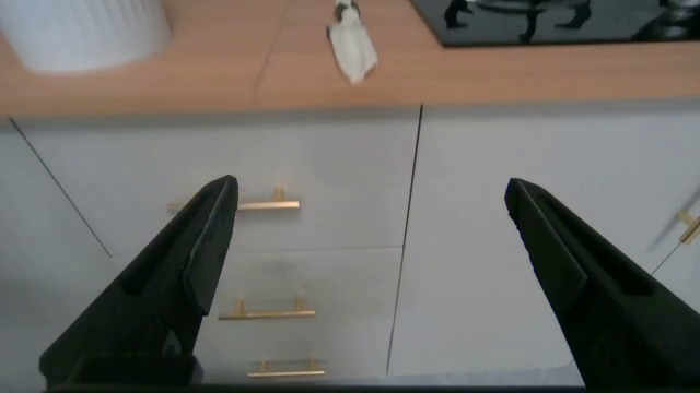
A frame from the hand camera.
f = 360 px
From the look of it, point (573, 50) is 37.5 cm from the camera.
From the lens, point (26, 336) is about 70.7 cm away.
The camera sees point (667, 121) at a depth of 40.1 cm.
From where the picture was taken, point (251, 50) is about 36.6 cm away.
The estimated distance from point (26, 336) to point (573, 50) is 103.4 cm.
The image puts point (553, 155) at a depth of 43.9 cm.
